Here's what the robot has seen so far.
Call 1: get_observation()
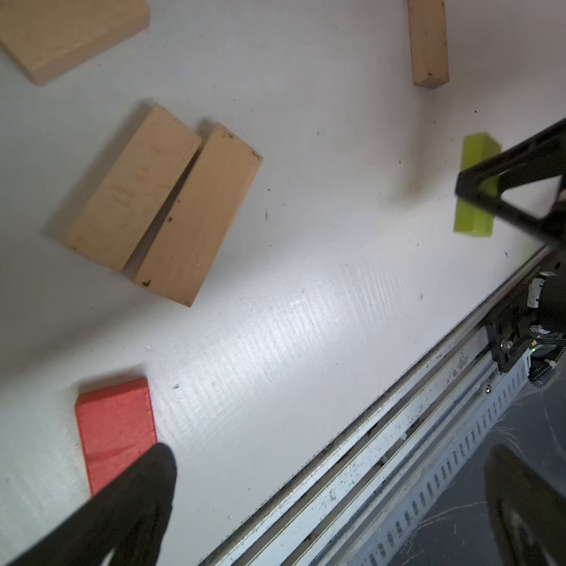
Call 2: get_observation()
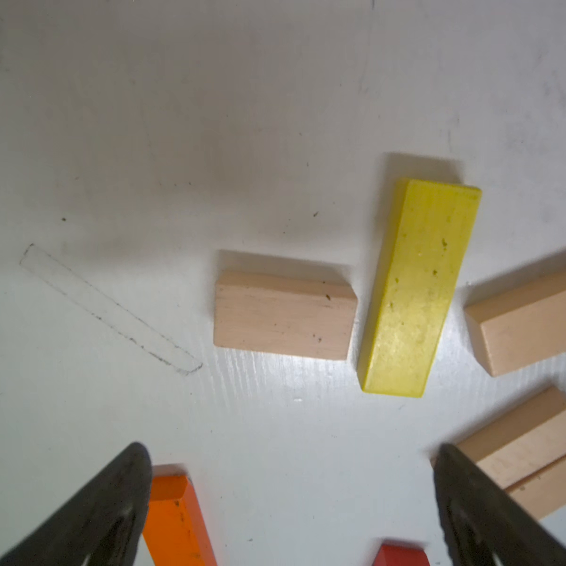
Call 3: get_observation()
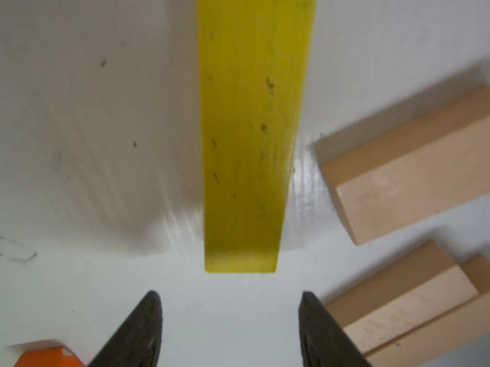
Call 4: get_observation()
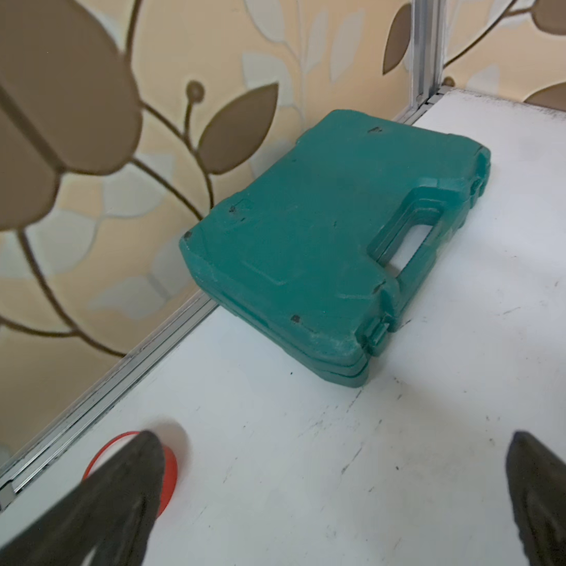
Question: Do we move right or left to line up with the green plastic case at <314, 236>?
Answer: left

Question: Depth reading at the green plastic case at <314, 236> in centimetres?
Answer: 26.9

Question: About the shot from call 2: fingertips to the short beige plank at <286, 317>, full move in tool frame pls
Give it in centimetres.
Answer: 0.2 to the left / 1.6 up / 5.0 forward

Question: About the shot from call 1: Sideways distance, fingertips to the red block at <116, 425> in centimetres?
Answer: 10.0 to the left

